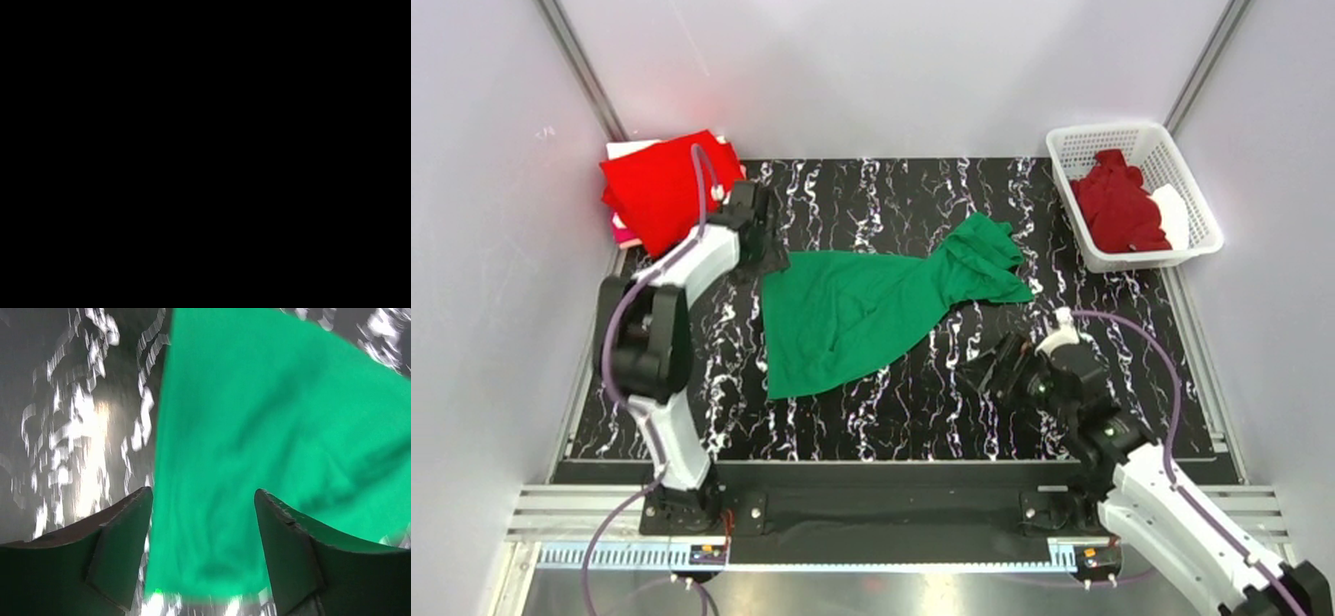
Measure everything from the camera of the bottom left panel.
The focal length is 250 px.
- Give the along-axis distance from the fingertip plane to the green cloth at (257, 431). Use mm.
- 108 mm.
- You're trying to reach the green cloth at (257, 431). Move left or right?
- Right.
